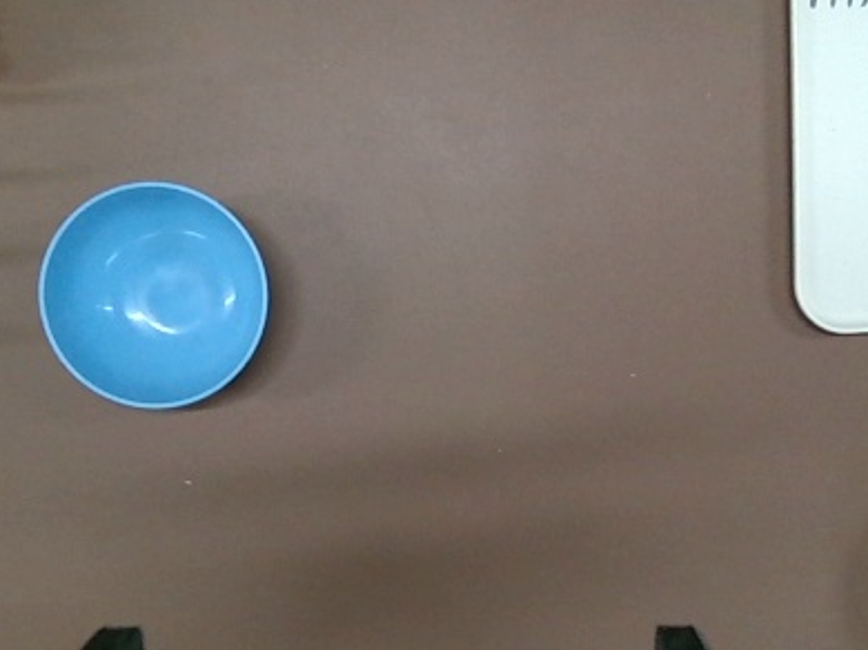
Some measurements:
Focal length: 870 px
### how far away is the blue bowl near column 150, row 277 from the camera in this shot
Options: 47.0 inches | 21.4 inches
21.4 inches

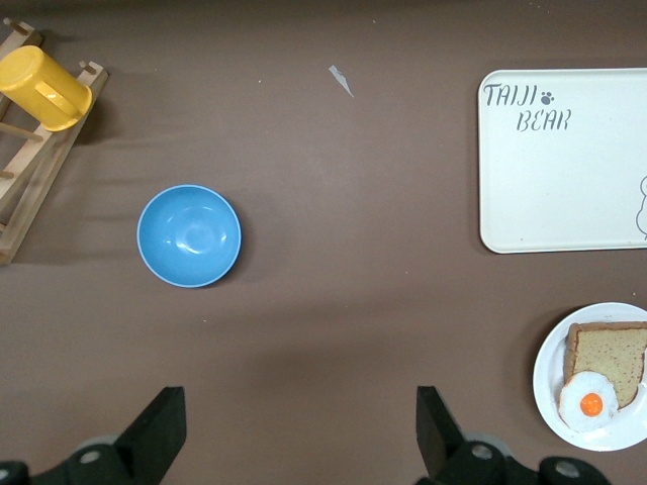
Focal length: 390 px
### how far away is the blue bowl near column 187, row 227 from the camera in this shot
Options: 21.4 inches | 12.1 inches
21.4 inches

